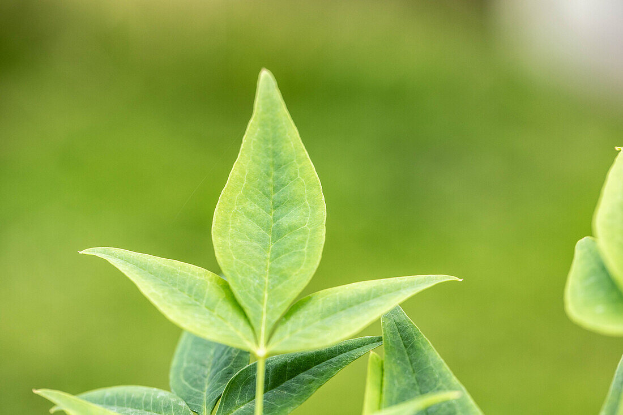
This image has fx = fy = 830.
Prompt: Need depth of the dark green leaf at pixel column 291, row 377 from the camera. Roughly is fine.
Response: About 199 millimeters

